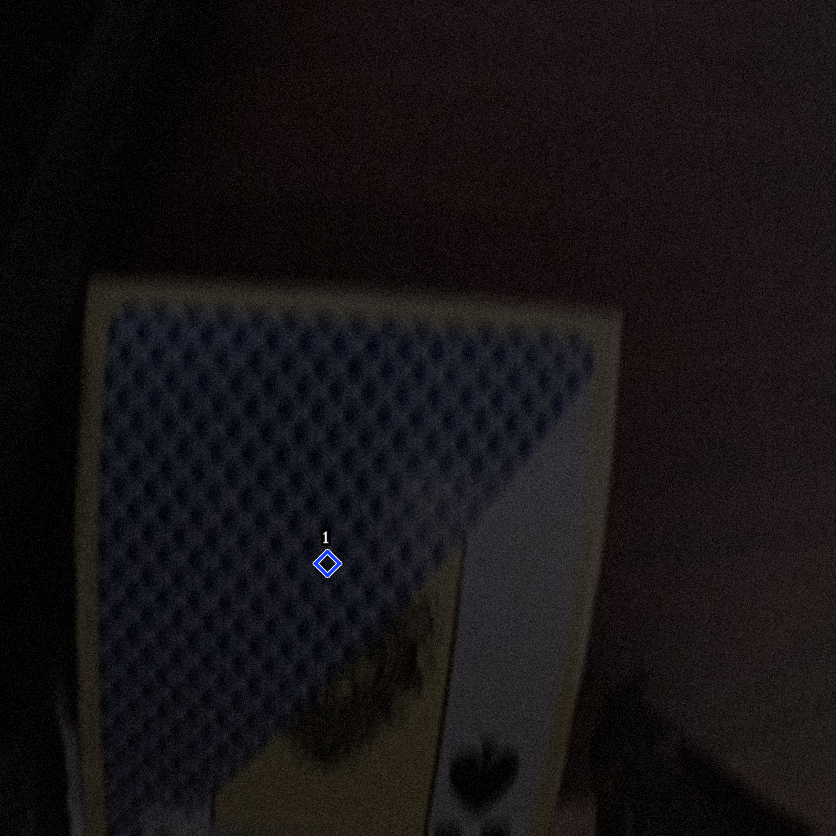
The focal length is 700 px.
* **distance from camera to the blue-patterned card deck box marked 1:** 7.8 centimetres
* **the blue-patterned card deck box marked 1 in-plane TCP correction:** Left: 0.0 centimetres; up: 3.5 centimetres
